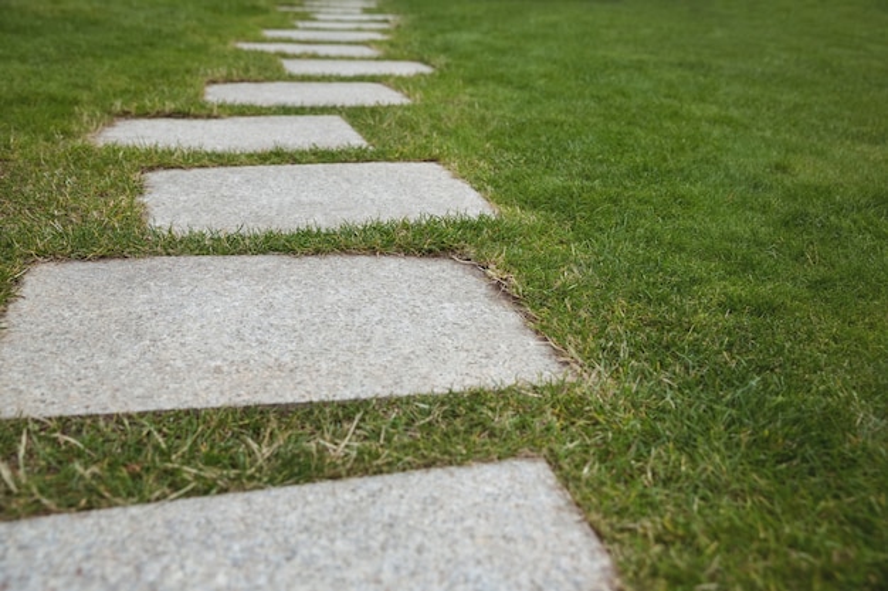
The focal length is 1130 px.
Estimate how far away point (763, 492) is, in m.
1.352
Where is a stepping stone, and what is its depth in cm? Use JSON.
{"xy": [304, 196], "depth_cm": 200.6}
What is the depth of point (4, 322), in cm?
154.4
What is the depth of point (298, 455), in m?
1.369
